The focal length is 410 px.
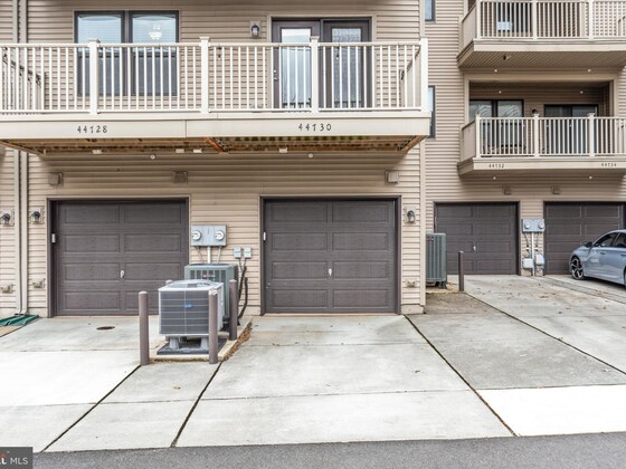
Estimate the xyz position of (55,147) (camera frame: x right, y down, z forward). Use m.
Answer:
(-4.70, -1.58, 7.43)

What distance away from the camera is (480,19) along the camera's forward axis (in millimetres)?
11446

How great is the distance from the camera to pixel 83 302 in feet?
26.8

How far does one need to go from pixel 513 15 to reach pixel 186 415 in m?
13.7

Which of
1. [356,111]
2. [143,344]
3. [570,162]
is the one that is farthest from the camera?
[570,162]

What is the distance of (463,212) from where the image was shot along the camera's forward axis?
1280 cm

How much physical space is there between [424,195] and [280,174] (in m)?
2.90

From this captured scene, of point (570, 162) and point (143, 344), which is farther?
point (570, 162)

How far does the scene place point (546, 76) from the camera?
12300 millimetres

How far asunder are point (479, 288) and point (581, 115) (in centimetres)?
742

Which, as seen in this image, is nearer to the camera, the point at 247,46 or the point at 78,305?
the point at 247,46

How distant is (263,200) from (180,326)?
10.7ft

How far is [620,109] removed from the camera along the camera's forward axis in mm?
12684

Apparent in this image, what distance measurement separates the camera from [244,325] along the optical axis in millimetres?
7029

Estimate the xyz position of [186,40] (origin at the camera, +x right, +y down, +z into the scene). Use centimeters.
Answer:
(-253, -386, 812)

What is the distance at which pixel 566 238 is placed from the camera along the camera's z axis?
1271 cm

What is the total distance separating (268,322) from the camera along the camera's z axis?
25.0ft

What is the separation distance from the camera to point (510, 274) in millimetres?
12823

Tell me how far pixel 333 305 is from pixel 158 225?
12.7 ft

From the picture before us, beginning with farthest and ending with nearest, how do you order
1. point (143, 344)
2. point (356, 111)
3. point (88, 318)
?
point (88, 318), point (356, 111), point (143, 344)

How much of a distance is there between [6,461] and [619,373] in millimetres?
6326

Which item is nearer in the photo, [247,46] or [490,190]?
[247,46]

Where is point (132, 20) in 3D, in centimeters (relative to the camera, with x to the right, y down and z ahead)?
(-360, -427, 813)
